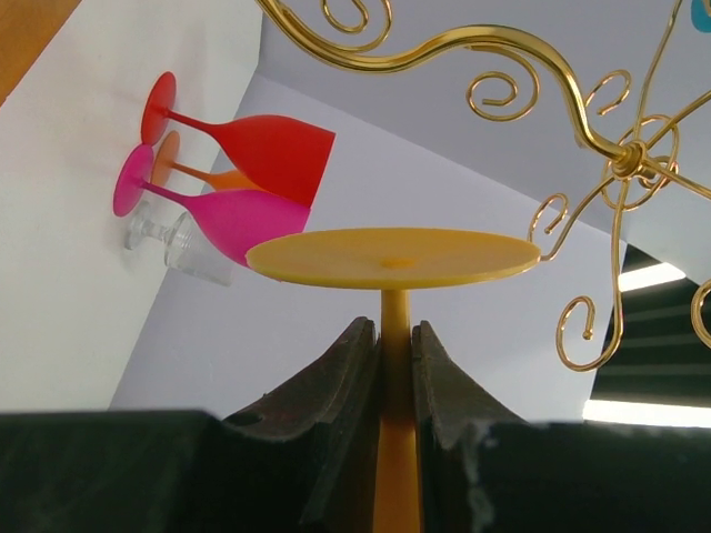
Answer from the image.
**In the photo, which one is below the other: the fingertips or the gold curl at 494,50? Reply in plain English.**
In the photo, the fingertips are below the gold curl at 494,50.

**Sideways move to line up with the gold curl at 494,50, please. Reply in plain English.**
To line the gripper up with the gold curl at 494,50, it needs to move 4.3 centimetres right.

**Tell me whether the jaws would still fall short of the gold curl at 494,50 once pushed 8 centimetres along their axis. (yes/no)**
yes

